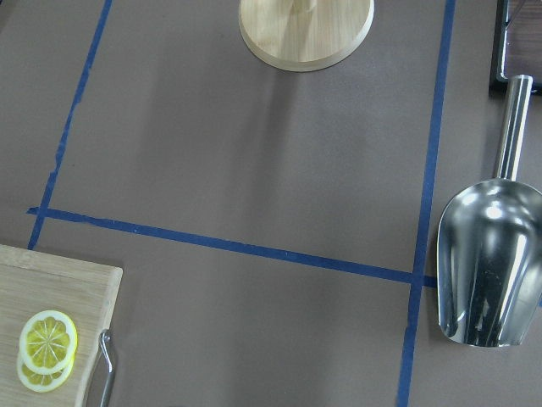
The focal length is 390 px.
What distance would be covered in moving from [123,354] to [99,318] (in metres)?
0.043

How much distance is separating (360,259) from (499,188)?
13.5 cm

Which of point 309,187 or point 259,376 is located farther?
point 309,187

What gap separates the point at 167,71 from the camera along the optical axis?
1.482ft

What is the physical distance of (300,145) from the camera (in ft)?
1.354

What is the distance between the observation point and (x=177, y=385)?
37.6 cm

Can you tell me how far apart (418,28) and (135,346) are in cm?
44.5

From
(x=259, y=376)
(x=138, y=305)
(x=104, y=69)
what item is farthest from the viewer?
(x=104, y=69)

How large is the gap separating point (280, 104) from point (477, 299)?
26.8cm

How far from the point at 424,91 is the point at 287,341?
0.288 m

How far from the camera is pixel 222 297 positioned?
0.389m

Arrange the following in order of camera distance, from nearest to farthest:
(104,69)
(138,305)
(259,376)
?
(259,376) < (138,305) < (104,69)

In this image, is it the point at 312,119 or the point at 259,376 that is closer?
the point at 259,376

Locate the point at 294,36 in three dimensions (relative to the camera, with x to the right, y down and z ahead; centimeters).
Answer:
(2.4, -18.1, 42.8)

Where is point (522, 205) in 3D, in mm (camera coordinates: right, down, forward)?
(213, 3, 332)

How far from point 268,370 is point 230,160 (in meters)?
0.213

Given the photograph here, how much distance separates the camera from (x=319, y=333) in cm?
37.0

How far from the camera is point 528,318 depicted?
0.330 m

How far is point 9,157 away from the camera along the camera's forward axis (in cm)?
45.3

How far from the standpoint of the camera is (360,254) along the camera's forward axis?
1.251 ft

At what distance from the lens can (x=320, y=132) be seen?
413mm

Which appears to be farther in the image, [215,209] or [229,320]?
[215,209]

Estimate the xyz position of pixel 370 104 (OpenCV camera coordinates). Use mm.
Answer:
(104, -103, 413)
